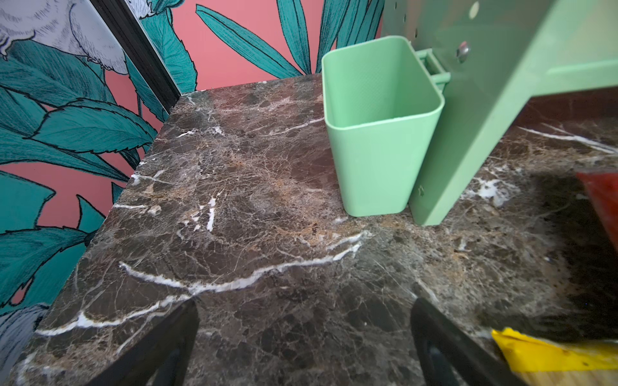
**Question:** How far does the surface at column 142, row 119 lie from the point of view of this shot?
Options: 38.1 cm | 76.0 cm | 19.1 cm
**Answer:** 38.1 cm

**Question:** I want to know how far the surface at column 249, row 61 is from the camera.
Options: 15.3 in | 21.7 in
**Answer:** 15.3 in

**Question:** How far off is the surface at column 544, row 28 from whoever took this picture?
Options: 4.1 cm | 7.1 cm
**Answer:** 7.1 cm

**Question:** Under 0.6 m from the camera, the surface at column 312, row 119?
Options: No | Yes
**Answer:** Yes

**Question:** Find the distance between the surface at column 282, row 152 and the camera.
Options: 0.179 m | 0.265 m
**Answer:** 0.265 m

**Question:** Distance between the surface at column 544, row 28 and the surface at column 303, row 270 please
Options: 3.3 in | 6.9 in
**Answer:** 6.9 in

